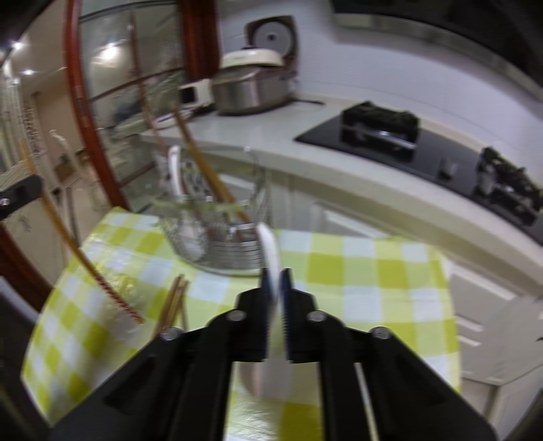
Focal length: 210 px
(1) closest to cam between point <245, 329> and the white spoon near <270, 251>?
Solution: It's point <245, 329>.
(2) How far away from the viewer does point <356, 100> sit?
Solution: About 71.2 centimetres from the camera.
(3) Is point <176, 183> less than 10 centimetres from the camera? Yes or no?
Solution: No
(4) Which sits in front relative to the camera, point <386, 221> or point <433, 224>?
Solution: It's point <433, 224>.
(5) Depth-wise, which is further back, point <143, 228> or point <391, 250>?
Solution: My answer is point <143, 228>.
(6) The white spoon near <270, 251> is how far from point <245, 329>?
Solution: Best guess: 4.7 centimetres.
